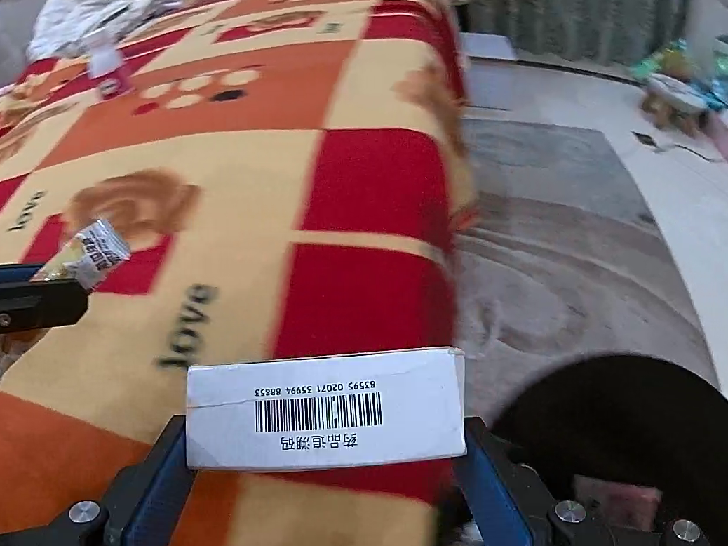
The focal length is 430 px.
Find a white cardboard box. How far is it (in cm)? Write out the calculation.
Position in the image: (327, 408)
Endpoints: (321, 358), (330, 469)
Apparent span = sqrt((330 - 321)^2 + (469 - 358)^2) = 111 px
Real span: about 2.6 cm
Depth = focal length * real span / apparent span = 430 * 2.6 / 111 = 10.1 cm
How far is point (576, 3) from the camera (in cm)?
133.1
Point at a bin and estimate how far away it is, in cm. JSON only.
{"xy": [667, 433], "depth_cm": 19.2}
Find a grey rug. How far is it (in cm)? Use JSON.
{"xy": [562, 236], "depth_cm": 86.6}
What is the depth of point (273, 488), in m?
0.165
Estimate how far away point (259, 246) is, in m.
0.253
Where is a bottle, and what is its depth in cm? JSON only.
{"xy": [109, 71], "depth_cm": 46.1}
